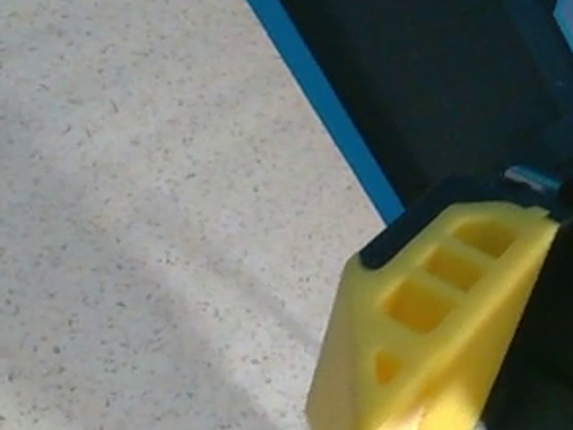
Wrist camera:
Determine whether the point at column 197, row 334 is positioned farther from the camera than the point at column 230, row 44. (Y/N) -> N
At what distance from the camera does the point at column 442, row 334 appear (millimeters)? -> 124 mm
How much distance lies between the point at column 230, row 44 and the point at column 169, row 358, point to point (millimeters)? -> 275 mm
